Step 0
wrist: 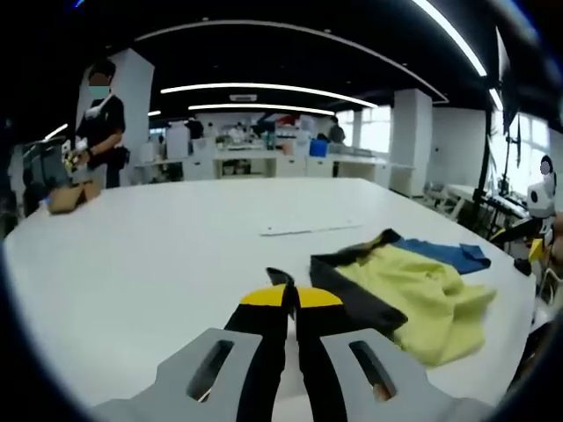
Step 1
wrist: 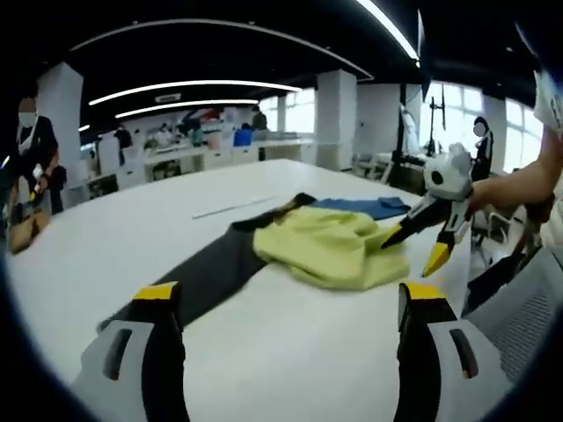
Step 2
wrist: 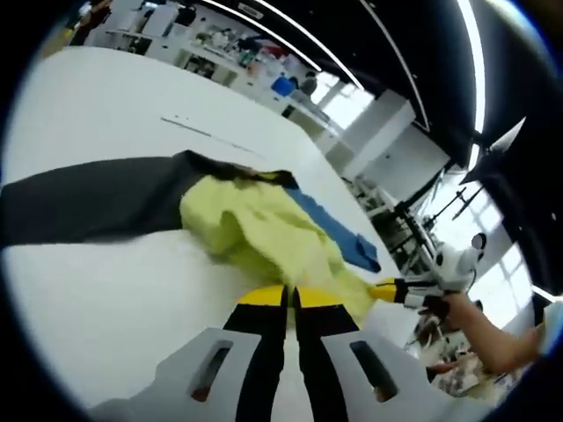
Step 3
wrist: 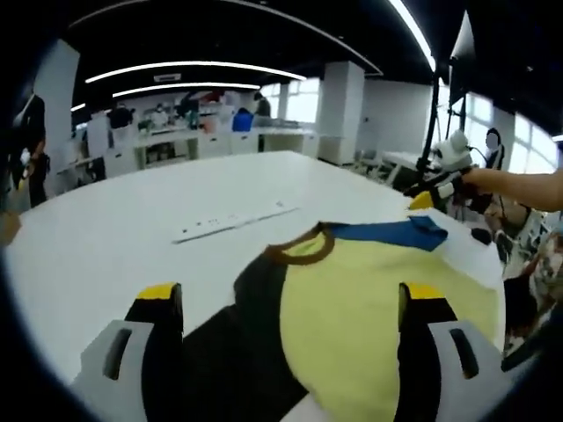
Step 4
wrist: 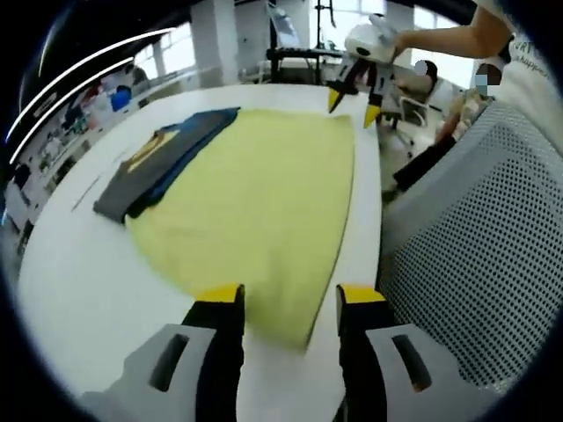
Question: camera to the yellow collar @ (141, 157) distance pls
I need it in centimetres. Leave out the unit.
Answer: 27.7

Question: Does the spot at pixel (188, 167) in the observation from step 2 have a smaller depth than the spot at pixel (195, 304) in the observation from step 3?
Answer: no

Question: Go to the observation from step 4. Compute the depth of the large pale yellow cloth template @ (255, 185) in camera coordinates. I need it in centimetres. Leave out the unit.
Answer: 20.7

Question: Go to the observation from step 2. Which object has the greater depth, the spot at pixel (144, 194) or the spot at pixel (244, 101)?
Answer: spot at pixel (244, 101)

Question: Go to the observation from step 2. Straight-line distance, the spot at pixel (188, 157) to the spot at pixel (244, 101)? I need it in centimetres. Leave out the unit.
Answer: 67.8

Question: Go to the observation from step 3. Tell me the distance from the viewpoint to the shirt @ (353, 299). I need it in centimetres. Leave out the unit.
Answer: 21.9

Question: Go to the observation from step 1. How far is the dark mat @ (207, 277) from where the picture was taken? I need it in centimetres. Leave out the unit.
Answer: 26.6

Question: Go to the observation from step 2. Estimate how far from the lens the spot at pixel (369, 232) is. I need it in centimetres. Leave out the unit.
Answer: 60.7

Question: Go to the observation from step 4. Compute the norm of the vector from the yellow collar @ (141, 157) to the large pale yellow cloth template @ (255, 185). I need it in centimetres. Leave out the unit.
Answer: 27.8

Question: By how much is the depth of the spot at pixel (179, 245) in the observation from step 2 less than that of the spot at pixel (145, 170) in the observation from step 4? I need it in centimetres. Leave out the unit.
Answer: 6.5

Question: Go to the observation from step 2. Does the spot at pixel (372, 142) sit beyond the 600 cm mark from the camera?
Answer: no

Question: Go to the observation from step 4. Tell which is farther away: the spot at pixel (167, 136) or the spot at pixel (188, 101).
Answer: spot at pixel (188, 101)

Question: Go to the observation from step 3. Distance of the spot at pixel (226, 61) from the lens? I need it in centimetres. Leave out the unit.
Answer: 332.9

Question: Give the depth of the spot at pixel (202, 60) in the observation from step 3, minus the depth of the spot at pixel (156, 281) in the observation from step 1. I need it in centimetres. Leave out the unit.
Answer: 285.2

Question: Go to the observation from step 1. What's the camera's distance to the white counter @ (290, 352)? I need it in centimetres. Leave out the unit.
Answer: 15.9

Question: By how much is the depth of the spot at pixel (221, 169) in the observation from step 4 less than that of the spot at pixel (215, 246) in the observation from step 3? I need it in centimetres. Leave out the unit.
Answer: 7.1

